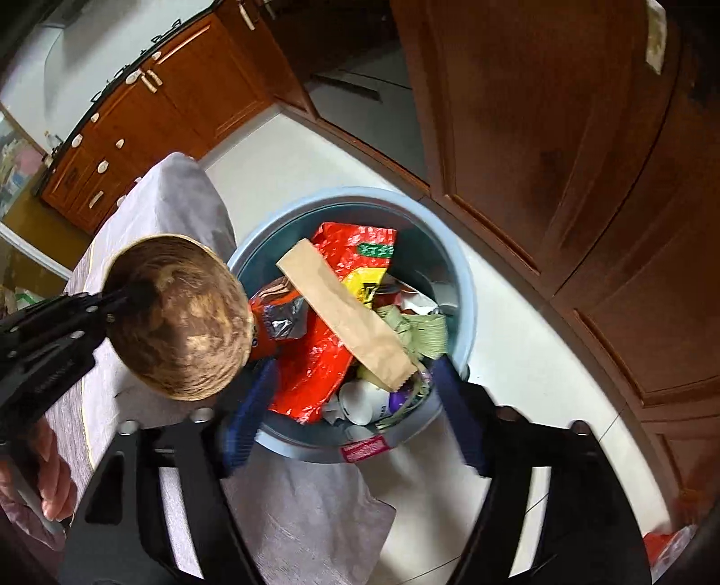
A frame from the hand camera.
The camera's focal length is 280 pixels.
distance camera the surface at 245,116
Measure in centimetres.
around 114.1 centimetres
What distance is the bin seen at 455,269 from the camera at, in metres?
around 0.185 metres
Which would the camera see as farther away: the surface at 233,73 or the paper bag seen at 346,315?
the surface at 233,73
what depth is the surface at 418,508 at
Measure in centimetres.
around 45.1 centimetres
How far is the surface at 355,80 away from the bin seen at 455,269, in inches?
around 21.7 inches
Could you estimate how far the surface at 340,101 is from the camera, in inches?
around 25.3 inches
